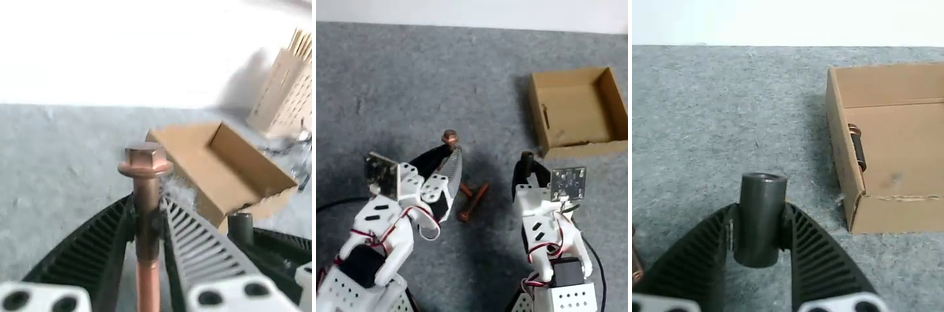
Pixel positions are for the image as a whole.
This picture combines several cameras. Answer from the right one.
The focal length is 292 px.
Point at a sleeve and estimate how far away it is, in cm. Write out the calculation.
Location: (761, 217)
Opposite edges: (753, 267), (764, 172)
Size in the image = √((764 − 753)² + (267 − 172)²) = 96 px
Physical size ≈ 3.7 cm
Distance = focal length × physical size / size in the image = 292 × 3.7 / 96 = 11.3 cm
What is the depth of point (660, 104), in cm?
34.6
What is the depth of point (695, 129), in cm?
31.0
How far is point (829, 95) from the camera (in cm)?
28.3
